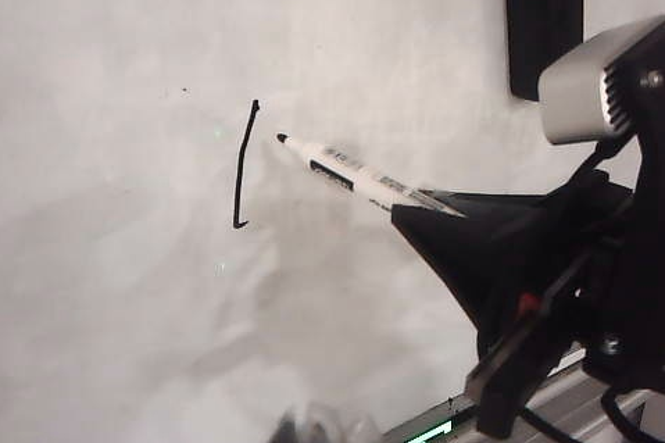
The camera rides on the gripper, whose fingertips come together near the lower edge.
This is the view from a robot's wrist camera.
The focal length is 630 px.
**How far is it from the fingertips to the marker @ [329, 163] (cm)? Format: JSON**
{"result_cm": 23}

